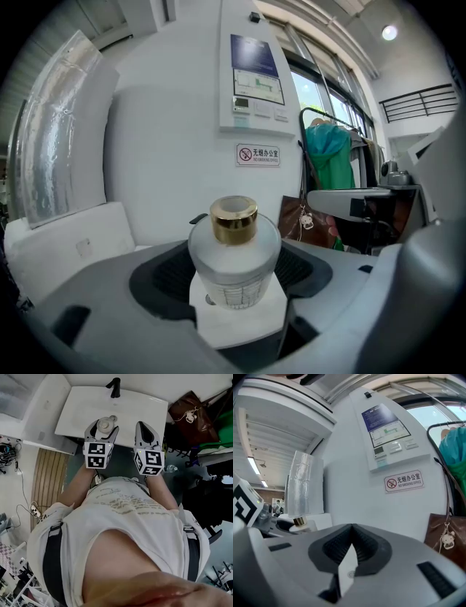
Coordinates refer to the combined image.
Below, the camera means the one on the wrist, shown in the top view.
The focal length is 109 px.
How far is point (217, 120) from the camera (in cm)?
47.9
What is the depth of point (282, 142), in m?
0.55
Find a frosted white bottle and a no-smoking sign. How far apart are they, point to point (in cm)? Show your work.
Frosted white bottle: pixel (234, 259), depth: about 7.1 cm
No-smoking sign: pixel (258, 155), depth: about 54.0 cm
Gap in the image plane: about 25.0 cm
Depth gap = 54.0 - 7.1 = 46.9 cm
Straight-line distance = sqrt(gap in the image plane^2 + depth gap^2) = sqrt(25.0^2 + 46.9^2) = 53.1 cm
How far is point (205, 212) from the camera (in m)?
0.50
